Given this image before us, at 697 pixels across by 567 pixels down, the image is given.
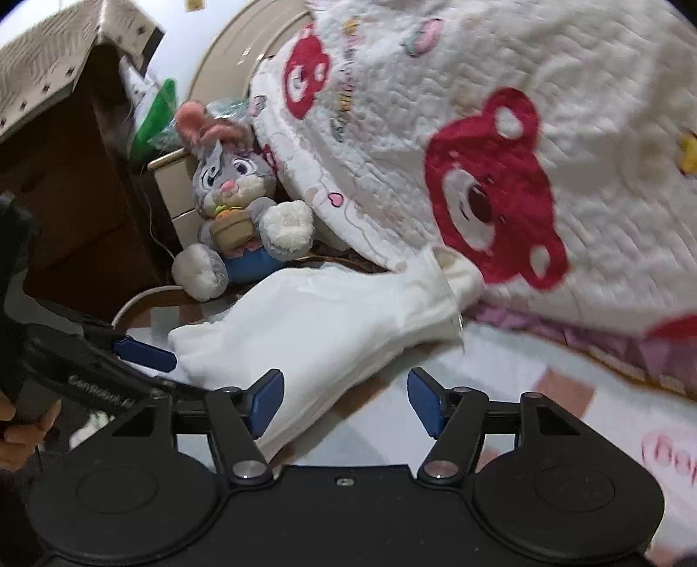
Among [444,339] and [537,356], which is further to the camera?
[444,339]

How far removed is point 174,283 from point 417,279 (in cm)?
54.2

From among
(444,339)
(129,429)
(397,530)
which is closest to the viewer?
(397,530)

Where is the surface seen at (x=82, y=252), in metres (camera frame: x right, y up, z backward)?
(-0.509, 0.087, -0.469)

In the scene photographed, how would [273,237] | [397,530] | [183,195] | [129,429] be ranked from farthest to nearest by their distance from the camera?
[183,195] > [273,237] > [129,429] > [397,530]

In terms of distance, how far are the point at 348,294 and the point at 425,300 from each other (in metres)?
0.107

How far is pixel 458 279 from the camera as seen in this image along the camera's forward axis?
0.406 m

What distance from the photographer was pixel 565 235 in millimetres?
292

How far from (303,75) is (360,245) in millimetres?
417

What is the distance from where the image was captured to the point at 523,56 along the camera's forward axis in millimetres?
229

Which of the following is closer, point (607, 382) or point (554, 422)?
point (554, 422)

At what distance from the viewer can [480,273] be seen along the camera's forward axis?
41.3 centimetres

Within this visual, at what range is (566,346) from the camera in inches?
13.10

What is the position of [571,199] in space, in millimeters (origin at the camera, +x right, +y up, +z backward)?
(241, 104, -268)

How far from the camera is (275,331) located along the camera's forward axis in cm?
36.3

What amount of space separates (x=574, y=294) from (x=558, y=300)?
2.6 cm

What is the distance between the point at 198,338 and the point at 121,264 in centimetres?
29.9

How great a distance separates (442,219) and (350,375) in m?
0.275

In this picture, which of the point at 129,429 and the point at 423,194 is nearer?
the point at 129,429

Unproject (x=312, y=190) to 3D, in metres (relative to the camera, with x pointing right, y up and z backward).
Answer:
(-0.068, 0.232, -0.669)

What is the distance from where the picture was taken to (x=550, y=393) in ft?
0.939

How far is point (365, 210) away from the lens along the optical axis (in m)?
0.617

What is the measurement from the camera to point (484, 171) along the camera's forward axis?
350mm
